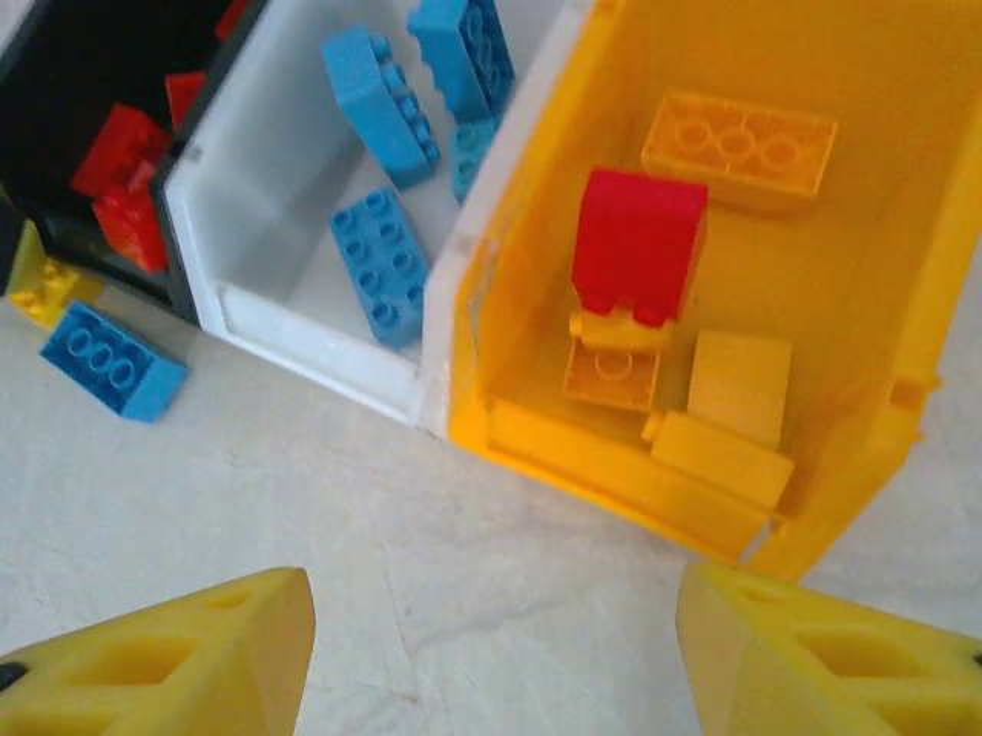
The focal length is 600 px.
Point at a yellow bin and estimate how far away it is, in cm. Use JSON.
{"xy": [551, 437], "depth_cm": 19.8}
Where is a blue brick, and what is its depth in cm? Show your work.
Position in the image: (111, 361)
Edges: (93, 395), (135, 332)
Span in the image = sqrt((135 - 93)^2 + (395 - 332)^2) = 76 px
True span ≈ 3.4 cm
Depth = focal length * true span / span in the image = 600 * 3.4 / 76 = 26.8 cm
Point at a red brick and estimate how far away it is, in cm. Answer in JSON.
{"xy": [643, 238], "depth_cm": 16.2}
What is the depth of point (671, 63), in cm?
22.3
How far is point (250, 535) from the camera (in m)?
0.262
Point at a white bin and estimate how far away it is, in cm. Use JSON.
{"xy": [332, 368], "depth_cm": 23.0}
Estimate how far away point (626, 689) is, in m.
0.212
